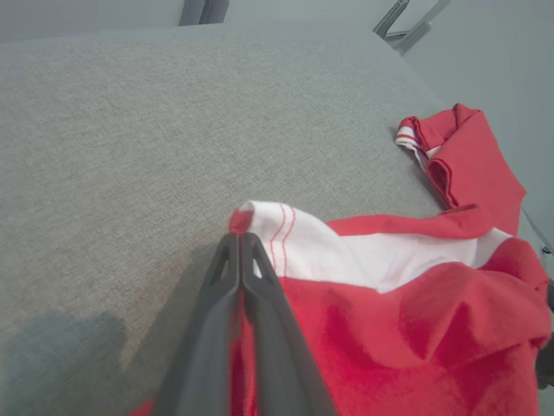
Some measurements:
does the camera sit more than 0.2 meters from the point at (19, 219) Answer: Nope
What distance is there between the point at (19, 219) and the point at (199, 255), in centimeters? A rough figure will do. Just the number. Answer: 8
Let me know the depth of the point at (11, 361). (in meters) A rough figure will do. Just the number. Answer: 0.09
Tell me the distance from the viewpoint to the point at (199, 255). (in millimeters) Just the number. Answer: 150
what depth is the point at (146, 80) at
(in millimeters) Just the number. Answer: 198
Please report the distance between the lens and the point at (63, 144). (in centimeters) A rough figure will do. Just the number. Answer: 14
